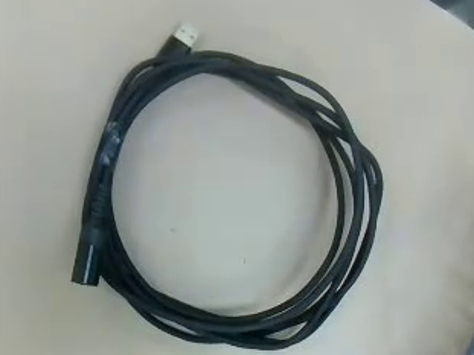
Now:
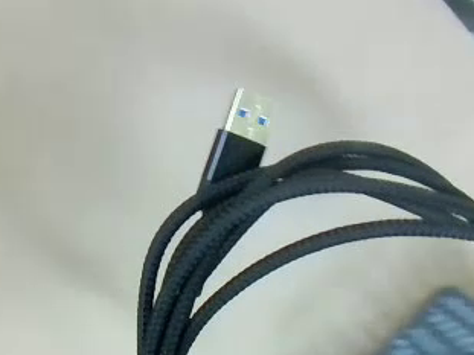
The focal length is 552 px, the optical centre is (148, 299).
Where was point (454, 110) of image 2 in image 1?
[468, 83]
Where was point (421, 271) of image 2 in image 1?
out of view
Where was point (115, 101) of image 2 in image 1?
[175, 142]
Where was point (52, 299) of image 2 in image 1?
[155, 341]
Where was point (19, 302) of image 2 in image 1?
[123, 350]
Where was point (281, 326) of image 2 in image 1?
[379, 325]
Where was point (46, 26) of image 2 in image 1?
[102, 90]
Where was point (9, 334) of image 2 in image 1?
out of view
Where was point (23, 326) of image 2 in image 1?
out of view
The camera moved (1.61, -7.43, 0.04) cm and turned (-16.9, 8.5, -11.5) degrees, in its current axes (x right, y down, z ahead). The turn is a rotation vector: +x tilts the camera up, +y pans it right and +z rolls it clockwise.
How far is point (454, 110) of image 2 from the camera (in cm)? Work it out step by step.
In image 1: (468, 83)
Lens distortion: too large to triangulate
Depth by eye ~ 28.4 cm
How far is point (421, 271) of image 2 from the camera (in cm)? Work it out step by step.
In image 1: out of view, so can't triangulate
Depth by eye ~ 32.7 cm
